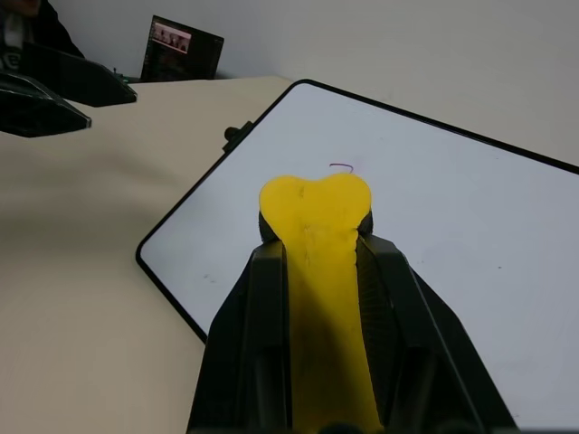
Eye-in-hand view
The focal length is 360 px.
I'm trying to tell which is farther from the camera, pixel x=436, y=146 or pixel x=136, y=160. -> Pixel x=136, y=160 is farther.
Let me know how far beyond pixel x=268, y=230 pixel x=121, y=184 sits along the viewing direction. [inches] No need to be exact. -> The gap is 10 inches.
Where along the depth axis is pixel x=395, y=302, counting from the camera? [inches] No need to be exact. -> Maybe 3 inches.
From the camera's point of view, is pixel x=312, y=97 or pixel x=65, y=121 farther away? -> Pixel x=312, y=97 lies farther out.
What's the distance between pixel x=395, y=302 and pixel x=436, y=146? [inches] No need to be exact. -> Around 7 inches, point to point.
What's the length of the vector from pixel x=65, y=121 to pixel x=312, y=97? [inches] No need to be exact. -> Around 7 inches, point to point.
